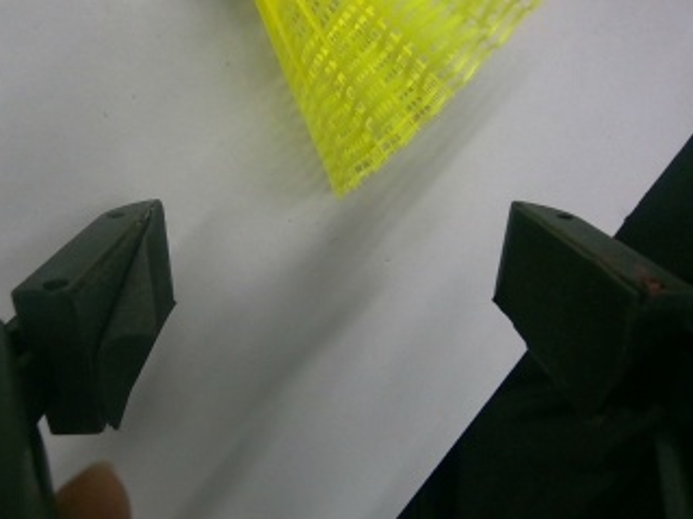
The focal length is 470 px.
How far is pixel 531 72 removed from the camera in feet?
0.47

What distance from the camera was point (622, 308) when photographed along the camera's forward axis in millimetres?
75

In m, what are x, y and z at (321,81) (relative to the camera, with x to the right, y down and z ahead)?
(-0.006, -0.039, 0.102)

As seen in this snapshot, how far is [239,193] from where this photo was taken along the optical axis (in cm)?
11.4

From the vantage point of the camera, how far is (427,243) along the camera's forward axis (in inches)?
5.31

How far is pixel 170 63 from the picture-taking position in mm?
106

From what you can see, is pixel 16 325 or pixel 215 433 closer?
pixel 16 325

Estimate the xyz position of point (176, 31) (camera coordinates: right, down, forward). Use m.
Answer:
(-0.040, -0.053, 0.106)

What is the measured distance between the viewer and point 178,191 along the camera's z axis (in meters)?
0.11

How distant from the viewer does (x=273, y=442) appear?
12.2cm

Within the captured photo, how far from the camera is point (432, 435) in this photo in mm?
140

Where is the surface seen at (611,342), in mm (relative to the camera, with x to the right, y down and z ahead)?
(42, 13, 78)

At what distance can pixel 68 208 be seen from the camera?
100 millimetres

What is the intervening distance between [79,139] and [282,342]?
0.224 ft

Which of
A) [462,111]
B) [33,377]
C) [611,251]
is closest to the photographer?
[33,377]

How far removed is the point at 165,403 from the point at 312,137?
0.248 ft

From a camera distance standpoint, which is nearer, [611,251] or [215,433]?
[611,251]

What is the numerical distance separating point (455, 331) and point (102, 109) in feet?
0.36

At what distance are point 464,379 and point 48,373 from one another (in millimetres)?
113

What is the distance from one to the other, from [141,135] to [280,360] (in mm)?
65

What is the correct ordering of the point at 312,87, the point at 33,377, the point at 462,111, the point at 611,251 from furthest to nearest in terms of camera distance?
the point at 462,111 → the point at 312,87 → the point at 611,251 → the point at 33,377

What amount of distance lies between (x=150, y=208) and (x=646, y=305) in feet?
0.28

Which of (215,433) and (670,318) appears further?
(215,433)
